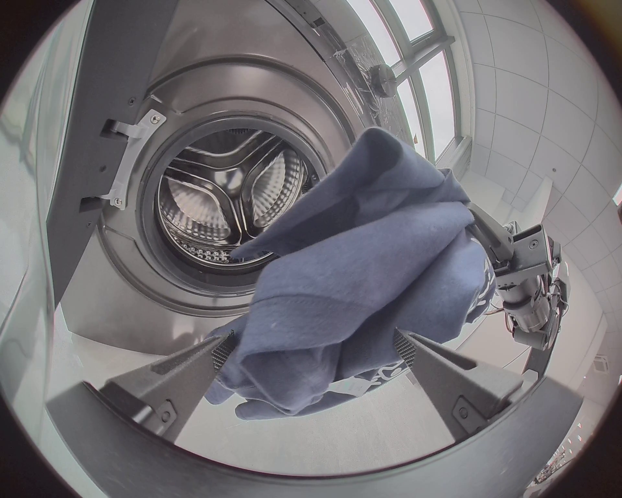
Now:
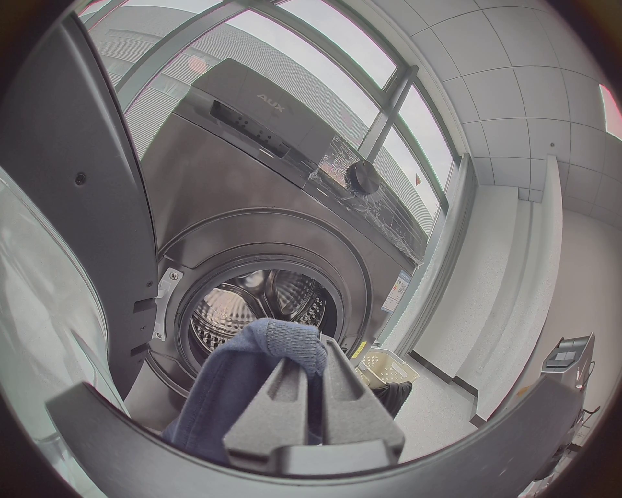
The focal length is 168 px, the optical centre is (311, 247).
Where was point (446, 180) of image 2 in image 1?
[441, 152]
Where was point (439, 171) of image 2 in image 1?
[437, 142]
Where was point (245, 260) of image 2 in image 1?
[244, 113]
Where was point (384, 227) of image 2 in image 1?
hidden
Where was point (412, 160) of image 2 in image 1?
[416, 119]
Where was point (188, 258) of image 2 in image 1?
[179, 100]
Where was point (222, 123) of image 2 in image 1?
out of view
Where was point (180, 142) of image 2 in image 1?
out of view
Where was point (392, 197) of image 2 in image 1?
[402, 115]
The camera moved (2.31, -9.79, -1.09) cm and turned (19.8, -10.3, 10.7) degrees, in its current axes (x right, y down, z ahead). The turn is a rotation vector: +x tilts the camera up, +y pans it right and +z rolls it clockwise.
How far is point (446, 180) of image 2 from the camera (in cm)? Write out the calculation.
In image 1: (441, 152)
Lens distortion: too large to triangulate
Depth by eye ≈ 184.5 cm
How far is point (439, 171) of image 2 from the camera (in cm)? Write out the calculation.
In image 1: (437, 142)
Lens distortion: too large to triangulate
Depth by eye ≈ 170.7 cm
